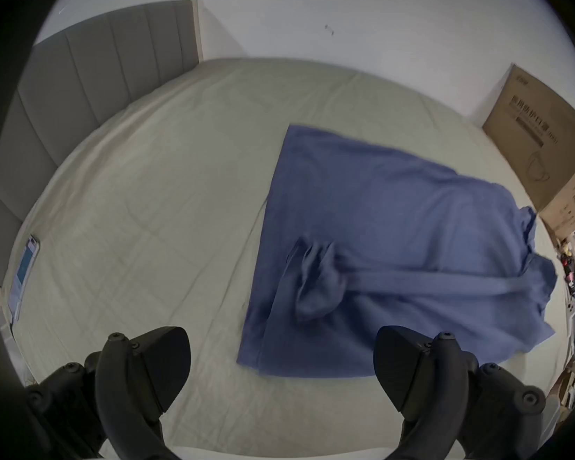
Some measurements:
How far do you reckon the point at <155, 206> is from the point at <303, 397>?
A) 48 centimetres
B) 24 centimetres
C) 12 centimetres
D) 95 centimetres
B
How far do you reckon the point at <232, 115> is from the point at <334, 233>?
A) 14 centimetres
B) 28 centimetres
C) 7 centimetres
B
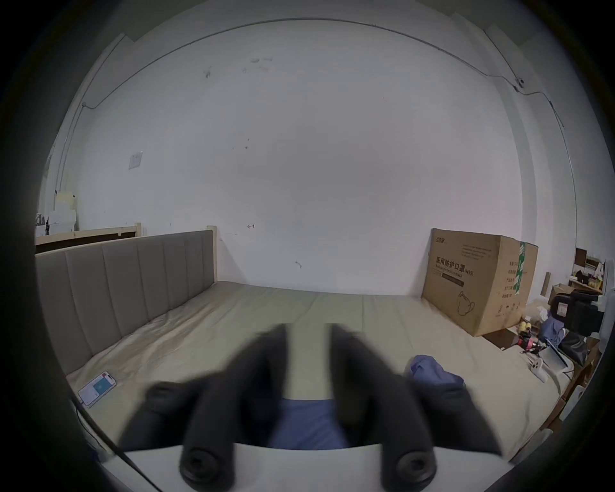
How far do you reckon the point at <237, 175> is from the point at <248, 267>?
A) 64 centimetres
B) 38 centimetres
A
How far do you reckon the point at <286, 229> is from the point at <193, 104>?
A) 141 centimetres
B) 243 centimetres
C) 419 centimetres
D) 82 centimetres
A
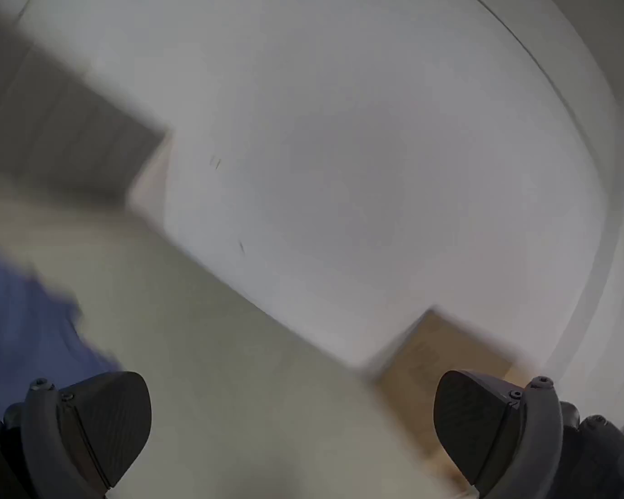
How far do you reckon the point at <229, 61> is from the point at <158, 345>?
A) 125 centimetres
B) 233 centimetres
A
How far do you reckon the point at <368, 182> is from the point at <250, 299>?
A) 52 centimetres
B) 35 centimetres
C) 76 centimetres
C
